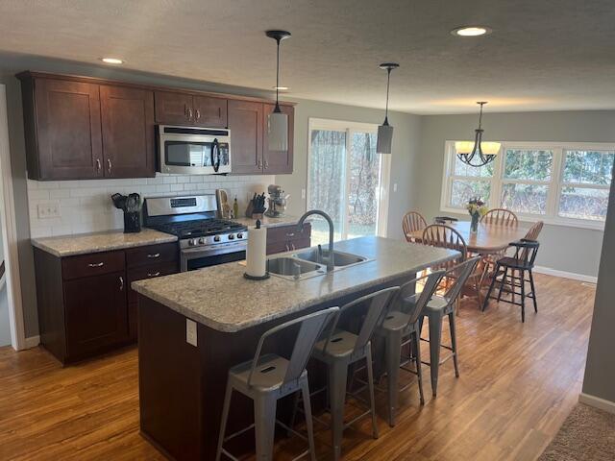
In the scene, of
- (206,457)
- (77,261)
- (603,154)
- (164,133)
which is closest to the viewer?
(206,457)

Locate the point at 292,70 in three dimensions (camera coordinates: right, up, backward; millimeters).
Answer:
(-113, 1213, -3496)

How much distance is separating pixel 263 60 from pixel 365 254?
60.4 inches

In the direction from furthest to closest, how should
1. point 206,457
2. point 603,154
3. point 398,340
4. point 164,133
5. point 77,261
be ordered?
1. point 603,154
2. point 164,133
3. point 77,261
4. point 398,340
5. point 206,457

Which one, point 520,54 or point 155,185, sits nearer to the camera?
point 520,54

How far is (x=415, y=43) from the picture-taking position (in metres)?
2.50

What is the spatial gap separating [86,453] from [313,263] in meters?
1.68

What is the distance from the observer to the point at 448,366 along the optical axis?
3.70 m

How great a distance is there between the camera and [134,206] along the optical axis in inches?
156

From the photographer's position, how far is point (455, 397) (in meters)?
3.23

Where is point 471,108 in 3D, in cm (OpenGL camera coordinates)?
(219, 164, -615)

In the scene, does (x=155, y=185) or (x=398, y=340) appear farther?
(x=155, y=185)

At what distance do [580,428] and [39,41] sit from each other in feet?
13.4

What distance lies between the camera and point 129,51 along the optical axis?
2.95 m

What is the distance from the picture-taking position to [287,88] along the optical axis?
465 centimetres

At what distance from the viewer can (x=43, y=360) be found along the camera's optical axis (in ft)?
11.7

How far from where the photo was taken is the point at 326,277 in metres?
2.76

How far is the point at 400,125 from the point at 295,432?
577 centimetres

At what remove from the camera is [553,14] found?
6.26 feet

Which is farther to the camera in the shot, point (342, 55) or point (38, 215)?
point (38, 215)

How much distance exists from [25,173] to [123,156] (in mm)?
727

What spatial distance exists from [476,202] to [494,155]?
0.63m

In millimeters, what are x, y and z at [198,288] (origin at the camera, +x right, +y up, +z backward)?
(-582, -310, -2459)
